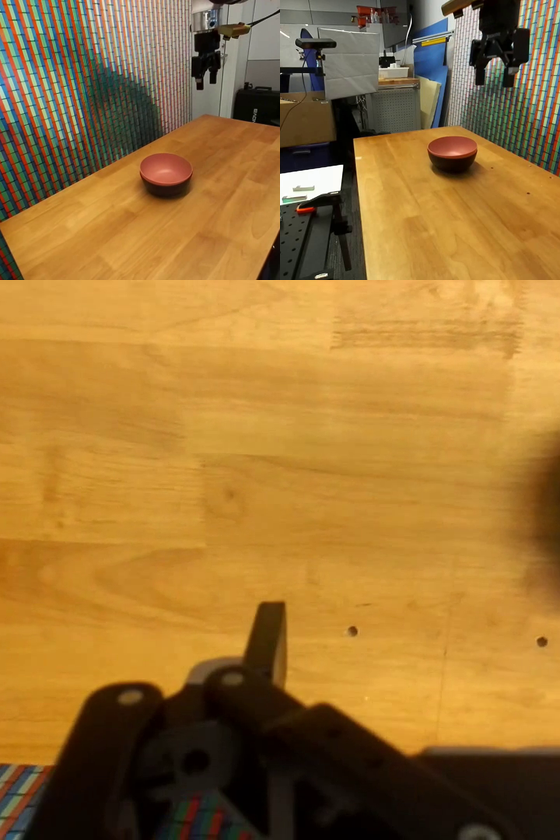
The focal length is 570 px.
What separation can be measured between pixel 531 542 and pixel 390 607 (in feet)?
0.410

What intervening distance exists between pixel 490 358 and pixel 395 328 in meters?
0.072

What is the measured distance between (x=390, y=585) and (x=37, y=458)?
29.7cm

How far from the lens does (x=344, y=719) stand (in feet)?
0.312

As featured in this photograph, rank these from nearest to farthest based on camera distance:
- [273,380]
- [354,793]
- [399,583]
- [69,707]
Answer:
[354,793]
[273,380]
[399,583]
[69,707]

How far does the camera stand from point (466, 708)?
1.608 feet

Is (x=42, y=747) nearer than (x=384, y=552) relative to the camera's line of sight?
No

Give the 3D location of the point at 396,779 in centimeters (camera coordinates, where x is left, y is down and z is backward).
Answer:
(-1.6, 3.1, -7.9)

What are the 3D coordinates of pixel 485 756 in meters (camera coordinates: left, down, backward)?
(-0.035, 0.033, -0.094)

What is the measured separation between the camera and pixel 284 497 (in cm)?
45.2

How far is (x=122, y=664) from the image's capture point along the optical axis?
0.512 m

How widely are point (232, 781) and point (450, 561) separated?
14.50 inches

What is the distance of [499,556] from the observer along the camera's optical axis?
1.463 ft

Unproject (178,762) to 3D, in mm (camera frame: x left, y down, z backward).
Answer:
(20, 40, -114)

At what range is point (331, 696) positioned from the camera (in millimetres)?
500

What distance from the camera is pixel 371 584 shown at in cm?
46.5

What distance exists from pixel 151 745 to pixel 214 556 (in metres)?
0.373

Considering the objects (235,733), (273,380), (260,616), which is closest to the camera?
(235,733)

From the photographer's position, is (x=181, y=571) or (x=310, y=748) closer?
(x=310, y=748)

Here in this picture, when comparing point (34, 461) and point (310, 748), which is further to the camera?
point (34, 461)

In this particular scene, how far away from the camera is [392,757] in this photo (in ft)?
0.279

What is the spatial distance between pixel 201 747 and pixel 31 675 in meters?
0.461

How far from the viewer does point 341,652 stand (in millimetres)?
487
